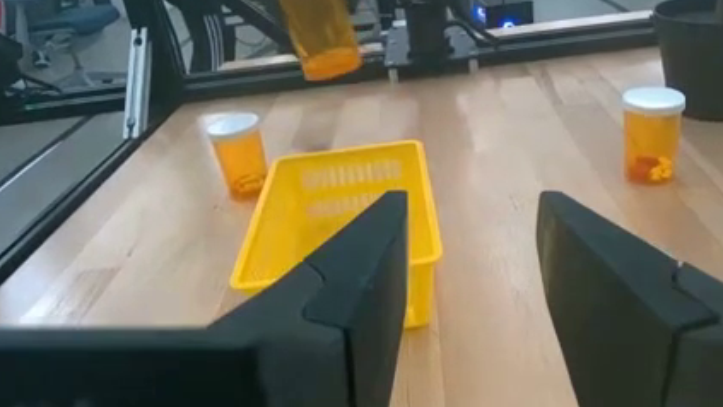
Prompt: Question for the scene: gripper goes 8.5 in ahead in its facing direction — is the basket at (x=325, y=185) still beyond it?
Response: yes

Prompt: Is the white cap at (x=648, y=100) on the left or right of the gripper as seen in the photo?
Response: right

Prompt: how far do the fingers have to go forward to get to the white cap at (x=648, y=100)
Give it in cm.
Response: 31 cm

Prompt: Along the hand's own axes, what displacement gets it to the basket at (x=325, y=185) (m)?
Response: 0.09 m to the left, 0.13 m down, 0.28 m forward

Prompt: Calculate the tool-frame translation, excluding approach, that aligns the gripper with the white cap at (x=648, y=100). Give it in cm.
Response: 16 cm to the right, 7 cm down

